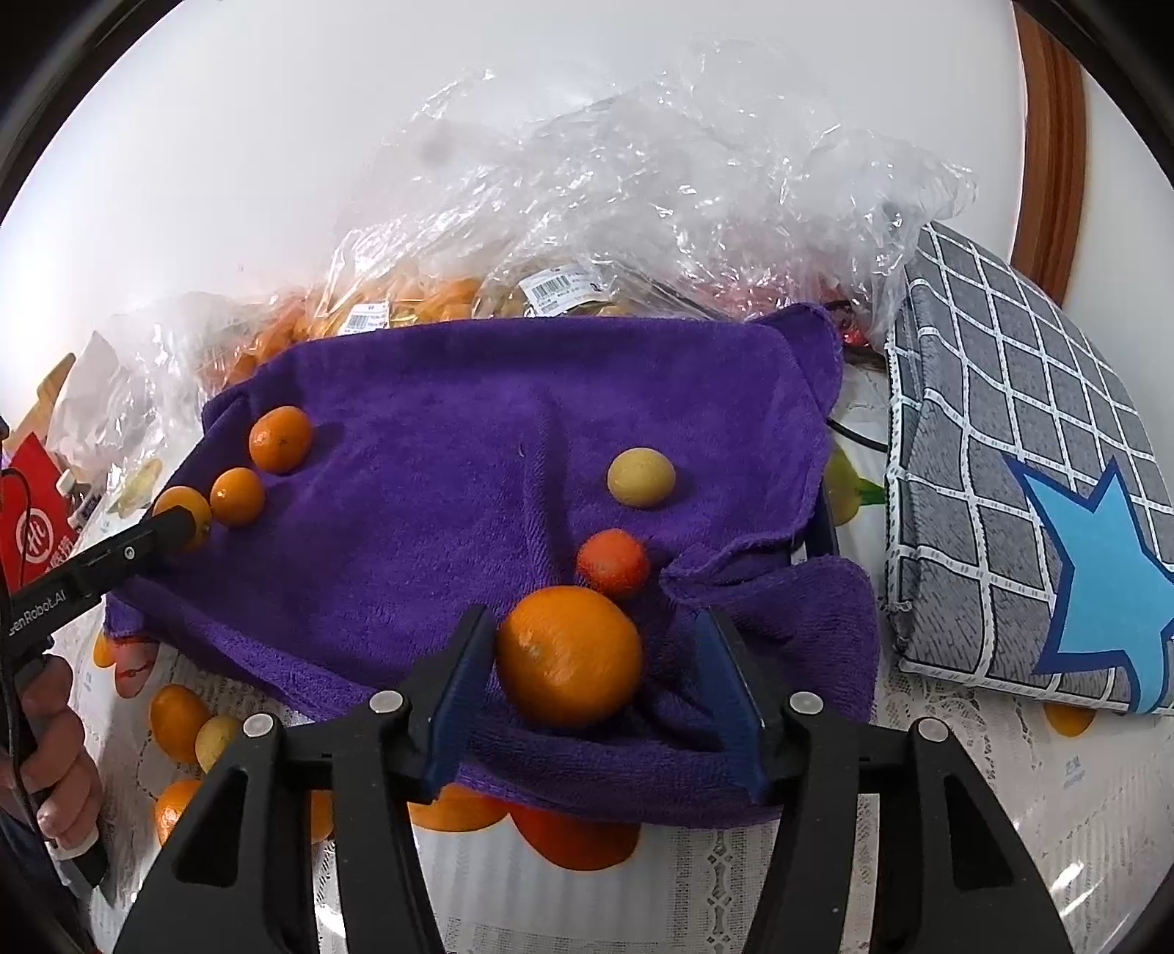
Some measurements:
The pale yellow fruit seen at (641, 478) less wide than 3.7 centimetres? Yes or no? yes
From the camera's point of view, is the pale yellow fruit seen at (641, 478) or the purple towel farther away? The purple towel lies farther out.
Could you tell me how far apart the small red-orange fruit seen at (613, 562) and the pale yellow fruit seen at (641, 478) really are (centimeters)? 4.0 centimetres
